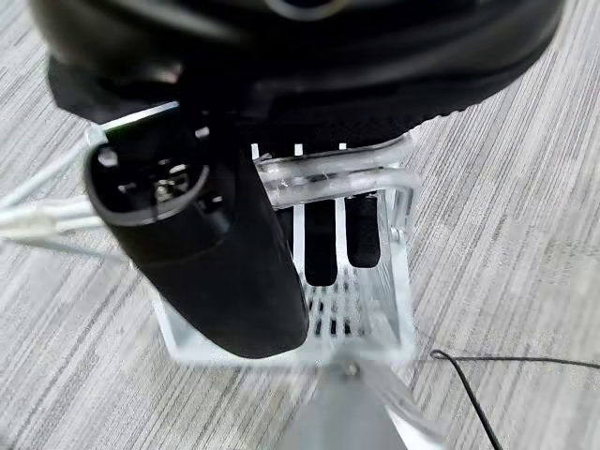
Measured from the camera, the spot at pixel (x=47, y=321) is 59.4 centimeters away.
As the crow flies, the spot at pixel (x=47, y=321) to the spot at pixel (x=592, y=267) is 116.7 centimeters.
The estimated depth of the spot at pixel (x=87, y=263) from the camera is 62.3 centimeters.
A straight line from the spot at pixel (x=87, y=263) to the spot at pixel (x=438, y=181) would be 80.8 centimeters long.
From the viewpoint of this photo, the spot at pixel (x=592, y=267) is 60.1 centimeters away.
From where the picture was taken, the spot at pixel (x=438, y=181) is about 65.2 centimeters away.
